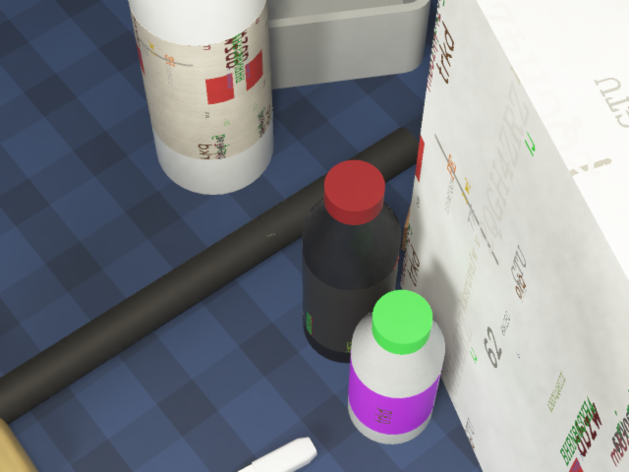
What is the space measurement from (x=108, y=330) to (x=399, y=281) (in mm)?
178

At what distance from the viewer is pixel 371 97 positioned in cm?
84.6

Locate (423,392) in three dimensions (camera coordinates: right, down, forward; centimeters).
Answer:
(5.7, 8.2, 67.0)

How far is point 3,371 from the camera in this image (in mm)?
747

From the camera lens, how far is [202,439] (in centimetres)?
72.6

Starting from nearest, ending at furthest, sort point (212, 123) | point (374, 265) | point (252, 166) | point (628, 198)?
1. point (628, 198)
2. point (374, 265)
3. point (212, 123)
4. point (252, 166)

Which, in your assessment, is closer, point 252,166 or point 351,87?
point 252,166

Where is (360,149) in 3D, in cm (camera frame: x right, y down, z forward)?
(3.0, -5.6, 82.5)

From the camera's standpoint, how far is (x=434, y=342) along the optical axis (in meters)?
0.66

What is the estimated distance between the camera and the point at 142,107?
2.761 ft

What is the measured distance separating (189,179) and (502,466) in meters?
0.27

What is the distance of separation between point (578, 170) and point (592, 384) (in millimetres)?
95

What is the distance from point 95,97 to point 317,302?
24.5 cm

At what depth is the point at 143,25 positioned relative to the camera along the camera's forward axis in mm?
682

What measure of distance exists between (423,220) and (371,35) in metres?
0.18

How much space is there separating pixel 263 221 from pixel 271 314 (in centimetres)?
5.6

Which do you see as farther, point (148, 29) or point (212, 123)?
point (212, 123)

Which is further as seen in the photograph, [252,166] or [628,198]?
[252,166]

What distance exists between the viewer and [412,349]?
64.0 cm

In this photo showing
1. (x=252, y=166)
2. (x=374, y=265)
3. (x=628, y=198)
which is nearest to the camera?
(x=628, y=198)

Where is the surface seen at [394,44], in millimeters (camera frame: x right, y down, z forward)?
(52, -124, 829)

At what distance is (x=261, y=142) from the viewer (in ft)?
2.58

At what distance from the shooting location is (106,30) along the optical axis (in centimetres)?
87.3
